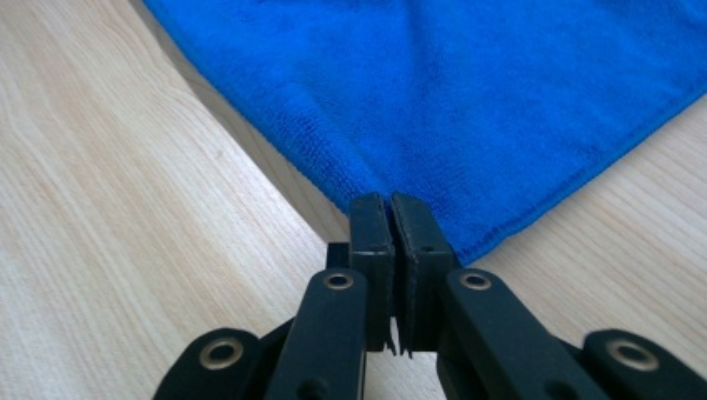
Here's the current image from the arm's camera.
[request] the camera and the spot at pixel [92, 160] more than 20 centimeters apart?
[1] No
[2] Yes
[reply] [1] No
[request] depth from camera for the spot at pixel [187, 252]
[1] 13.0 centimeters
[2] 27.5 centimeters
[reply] [1] 13.0 centimeters
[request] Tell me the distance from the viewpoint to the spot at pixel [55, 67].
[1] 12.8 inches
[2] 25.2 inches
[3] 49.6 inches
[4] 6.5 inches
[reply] [4] 6.5 inches
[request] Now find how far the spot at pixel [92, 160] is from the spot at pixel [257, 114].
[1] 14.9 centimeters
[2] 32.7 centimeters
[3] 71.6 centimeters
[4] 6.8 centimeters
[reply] [4] 6.8 centimeters
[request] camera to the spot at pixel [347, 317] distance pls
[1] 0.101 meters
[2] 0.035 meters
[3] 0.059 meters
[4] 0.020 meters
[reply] [3] 0.059 meters
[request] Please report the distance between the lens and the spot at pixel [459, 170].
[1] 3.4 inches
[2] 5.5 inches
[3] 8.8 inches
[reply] [2] 5.5 inches
